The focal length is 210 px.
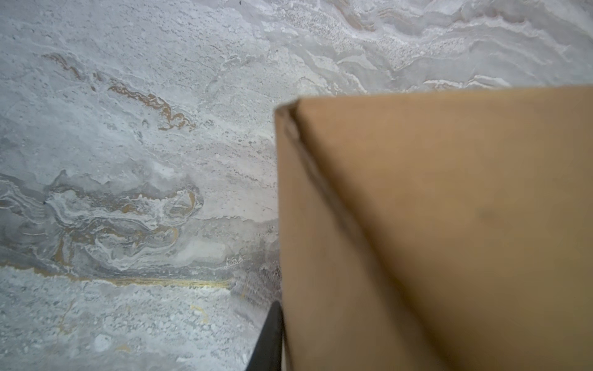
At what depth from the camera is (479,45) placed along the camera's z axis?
0.212 metres

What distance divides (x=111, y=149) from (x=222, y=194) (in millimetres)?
88

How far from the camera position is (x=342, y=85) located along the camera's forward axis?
187 mm

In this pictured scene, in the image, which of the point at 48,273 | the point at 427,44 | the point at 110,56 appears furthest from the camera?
the point at 427,44

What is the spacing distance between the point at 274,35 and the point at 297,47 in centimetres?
2.3

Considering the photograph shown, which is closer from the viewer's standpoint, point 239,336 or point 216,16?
point 239,336

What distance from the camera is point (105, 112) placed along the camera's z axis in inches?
6.31

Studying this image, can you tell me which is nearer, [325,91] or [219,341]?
[219,341]

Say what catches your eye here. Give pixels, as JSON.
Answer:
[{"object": "cardboard", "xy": [449, 224]}]

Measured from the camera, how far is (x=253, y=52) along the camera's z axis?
0.182 meters

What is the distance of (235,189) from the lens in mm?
163

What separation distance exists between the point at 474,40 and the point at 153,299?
0.363 metres

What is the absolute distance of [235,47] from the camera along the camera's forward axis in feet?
0.592

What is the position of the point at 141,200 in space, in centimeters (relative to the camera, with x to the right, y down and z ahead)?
(-11.1, 0.6, 15.4)

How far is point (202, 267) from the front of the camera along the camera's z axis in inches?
6.01

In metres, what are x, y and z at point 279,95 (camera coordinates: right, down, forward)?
(-0.010, -0.076, 0.179)

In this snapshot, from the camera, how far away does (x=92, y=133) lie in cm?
15.7

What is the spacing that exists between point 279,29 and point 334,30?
51mm
